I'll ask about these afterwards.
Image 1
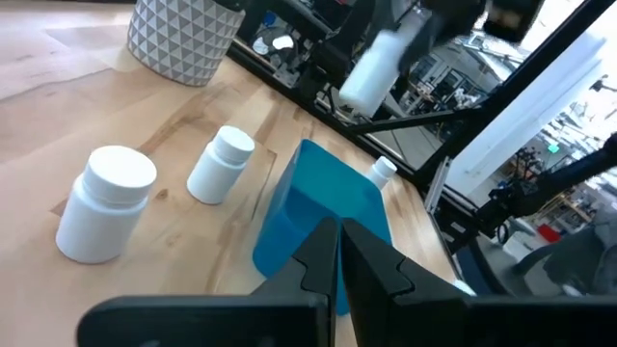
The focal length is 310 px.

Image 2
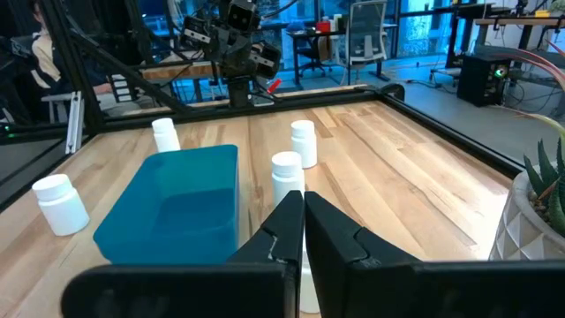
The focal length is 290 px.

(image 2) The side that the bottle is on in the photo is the left.
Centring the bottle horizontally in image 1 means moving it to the right.
